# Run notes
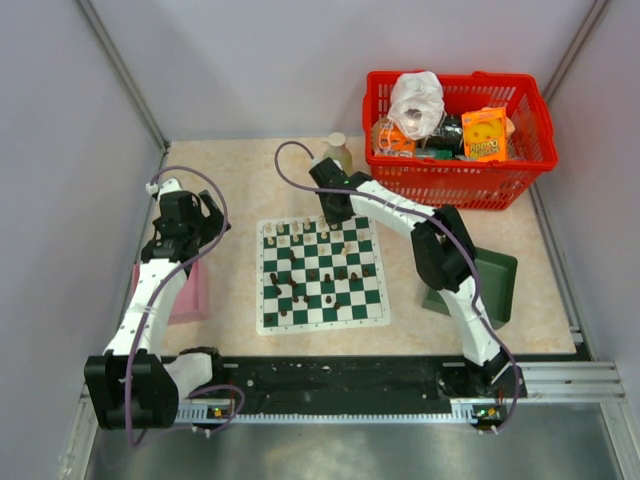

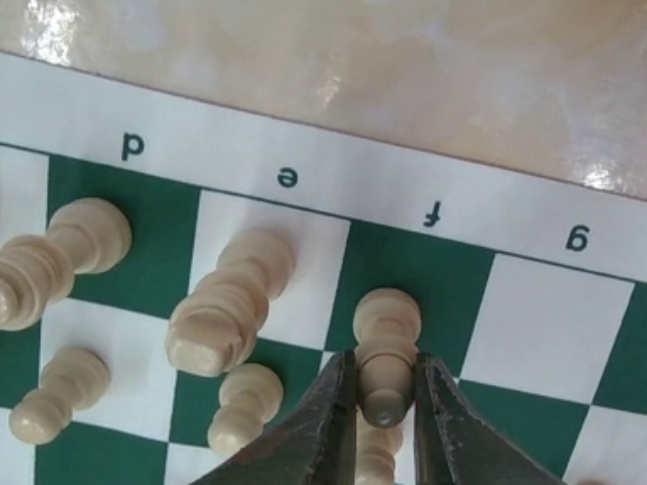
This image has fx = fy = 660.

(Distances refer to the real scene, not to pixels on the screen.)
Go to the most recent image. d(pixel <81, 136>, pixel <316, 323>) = 7 cm.
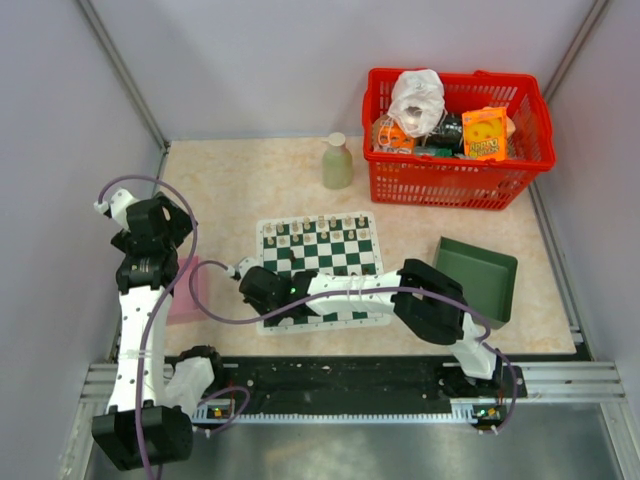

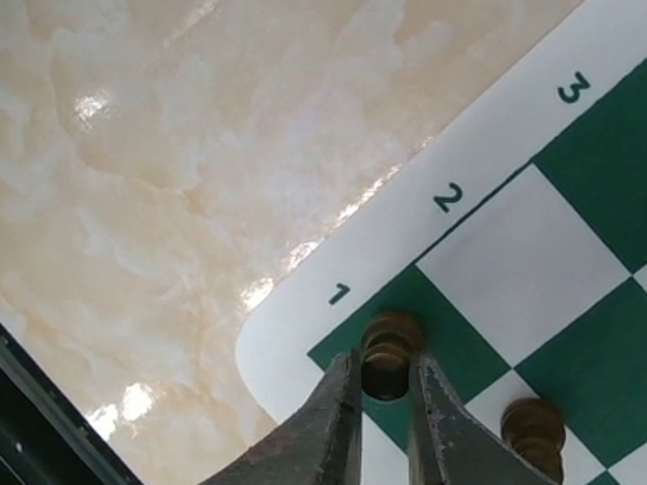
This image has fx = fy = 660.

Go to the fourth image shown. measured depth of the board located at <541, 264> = 15 cm.
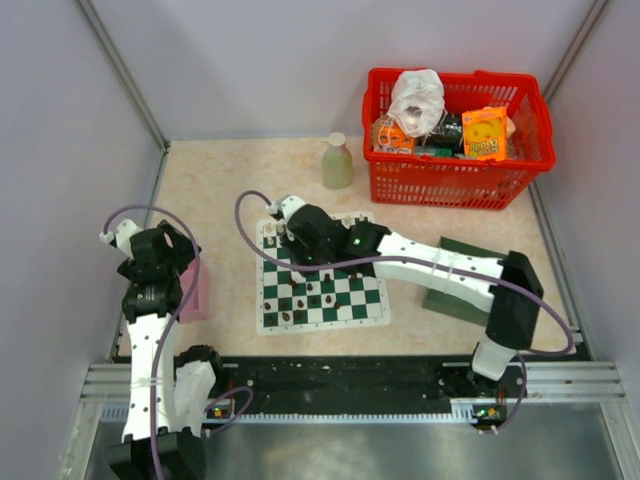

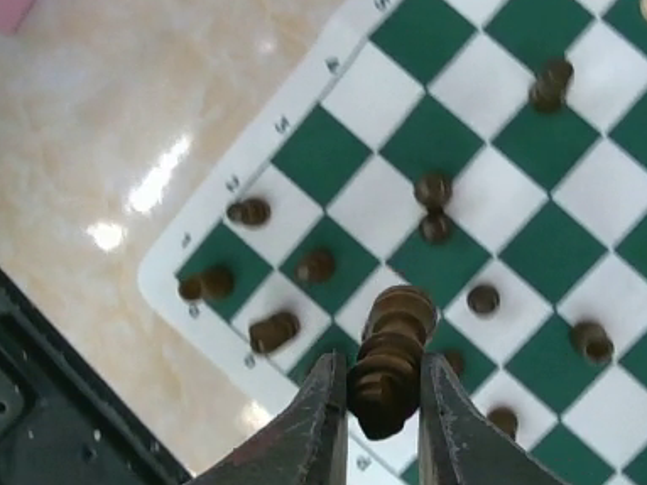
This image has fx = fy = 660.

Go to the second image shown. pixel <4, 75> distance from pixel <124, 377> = 8 cm.
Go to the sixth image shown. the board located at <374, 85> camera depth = 31 cm.
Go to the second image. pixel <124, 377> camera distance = 18 cm.
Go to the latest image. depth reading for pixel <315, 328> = 32 cm.
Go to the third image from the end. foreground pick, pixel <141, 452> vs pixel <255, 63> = Pixel <255, 63>.
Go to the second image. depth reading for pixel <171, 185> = 17 cm.
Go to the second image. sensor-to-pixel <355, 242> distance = 17 cm.
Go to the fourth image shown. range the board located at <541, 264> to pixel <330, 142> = 6 cm.
